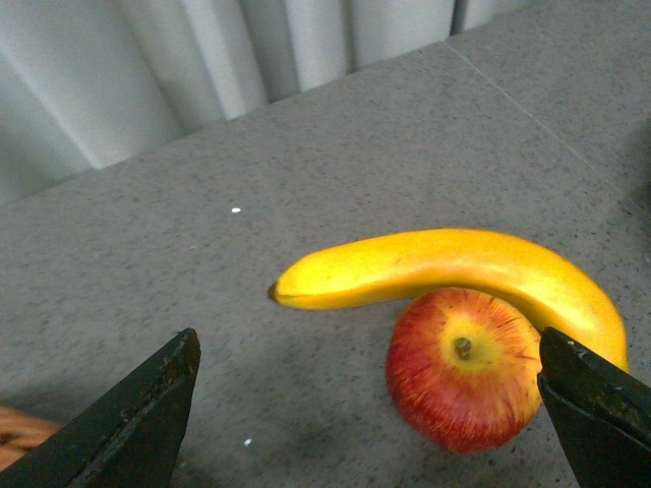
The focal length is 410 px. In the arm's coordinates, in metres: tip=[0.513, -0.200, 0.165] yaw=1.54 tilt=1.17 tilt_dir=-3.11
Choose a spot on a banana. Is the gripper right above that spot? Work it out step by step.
Banana: at (403, 264)
Spot straight below the gripper: (369, 447)
Offset right in the picture ~ 0.023 m
Offset up in the picture ~ 0.085 m
Picture right, in the arm's axes = (cos(yaw), sin(yaw)) = (cos(1.54), sin(1.54)) = (0.031, 1.000)
Picture up, in the arm's axes = (-sin(yaw), cos(yaw)) = (-1.000, 0.031)
Move = offset right * picture right + offset up * picture up = 0.023 * (0.031, 1.000) + 0.085 * (-1.000, 0.031) = (-0.084, 0.026) m
Goal = tip + move = (0.513, -0.200) + (-0.084, 0.026) = (0.429, -0.174) m
Length of the move = sqrt((-0.084)**2 + 0.026**2) = 0.088 m
Lined up (within 0.02 m)? 0.088 >= 0.02, so no
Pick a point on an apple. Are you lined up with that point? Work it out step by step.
Apple: at (464, 366)
Spot straight below the gripper: (369, 447)
Offset right in the picture ~ 0.040 m
Offset up in the picture ~ 0.018 m
Picture right, in the arm's axes = (cos(yaw), sin(yaw)) = (cos(1.54), sin(1.54)) = (0.031, 1.000)
Picture up, in the arm's axes = (-sin(yaw), cos(yaw)) = (-1.000, 0.031)
Move = offset right * picture right + offset up * picture up = 0.040 * (0.031, 1.000) + 0.018 * (-1.000, 0.031) = (-0.017, 0.041) m
Goal = tip + move = (0.513, -0.200) + (-0.017, 0.041) = (0.496, -0.159) m
Length of the move = sqrt((-0.017)**2 + 0.041**2) = 0.044 m
Lined up (within 0.02 m)? 0.044 >= 0.02, so no
